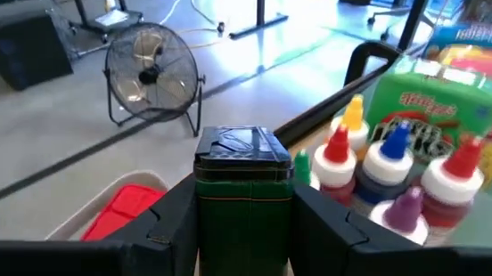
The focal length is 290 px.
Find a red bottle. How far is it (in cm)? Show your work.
Position in the image: (450, 181)
Edges: (426, 170), (471, 206)
Size in pixels = √((471 - 426)² + (206 - 170)²) = 58 px
True size ≈ 3.4 cm
Depth = focal length · true size / size in pixels = 290 · 3.4 / 58 = 17.0 cm
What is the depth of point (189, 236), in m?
0.08
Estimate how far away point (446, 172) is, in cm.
17.7
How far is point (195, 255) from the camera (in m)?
0.09
